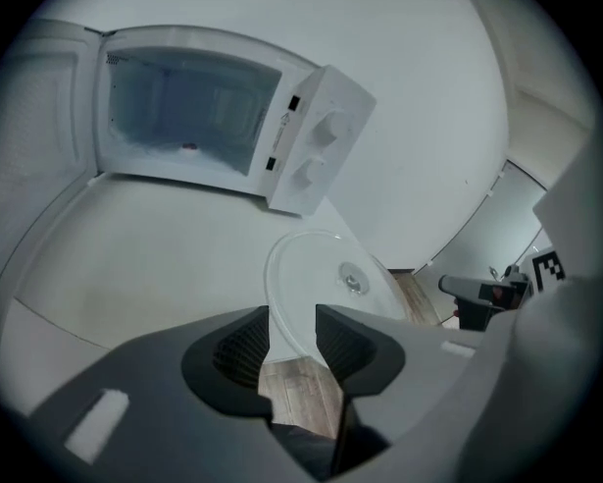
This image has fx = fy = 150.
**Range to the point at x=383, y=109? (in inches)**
~17.6 inches

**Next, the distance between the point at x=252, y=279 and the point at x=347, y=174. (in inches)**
~25.9 inches

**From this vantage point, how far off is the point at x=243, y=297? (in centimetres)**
~15.3 centimetres

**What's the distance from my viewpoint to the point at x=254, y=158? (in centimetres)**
~21.5 centimetres

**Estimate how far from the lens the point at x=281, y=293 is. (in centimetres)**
~17.5 centimetres

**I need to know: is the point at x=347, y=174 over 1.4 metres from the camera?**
no

